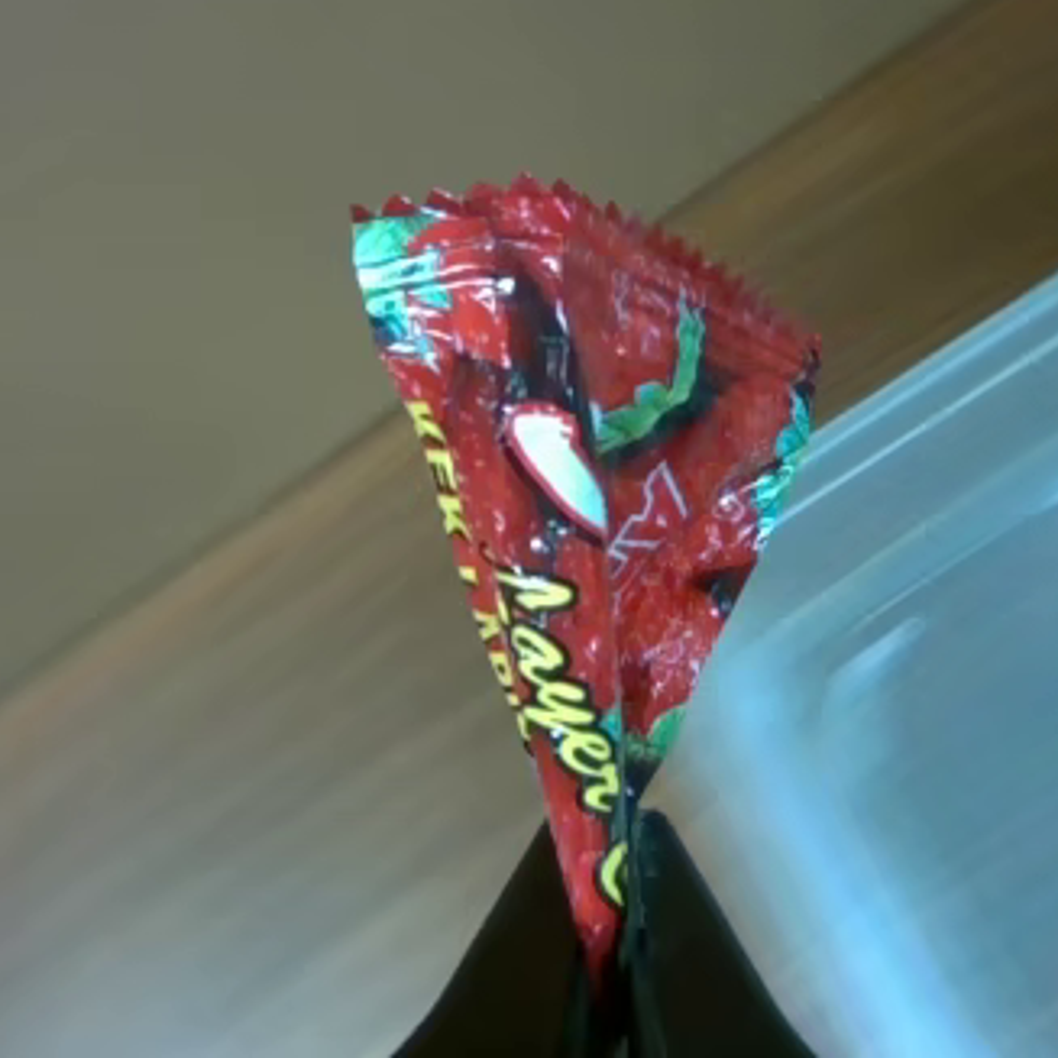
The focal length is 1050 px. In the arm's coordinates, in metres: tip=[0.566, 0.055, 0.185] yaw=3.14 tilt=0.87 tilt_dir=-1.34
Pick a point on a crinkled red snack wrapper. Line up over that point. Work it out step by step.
Crinkled red snack wrapper: at (587, 477)
Going straight down, the gripper lands at: (801, 902)
Offset right in the image: about 0.010 m, ignoring height (the point only appears left of the landing spot because of the viewpoint)
Offset up in the image: about 0.021 m
Image right, in the arm's axes = (cos(yaw), sin(yaw)) = (cos(3.14), sin(3.14)) = (-1.000, 0.002)
Image up, in the arm's axes = (-sin(yaw), cos(yaw)) = (-0.002, -1.000)
Move = offset right * image right + offset up * image up = 0.010 * (-1.000, 0.002) + 0.021 * (-0.002, -1.000) = (-0.010, -0.021) m
Goal = tip + move = (0.566, 0.055) + (-0.010, -0.021) = (0.556, 0.034) m
Distance to move = sqrt((-0.010)^2 + (-0.021)^2) = 0.023 m
Lined up before moving (within 0.02 m)? 0.023 >= 0.02, so no
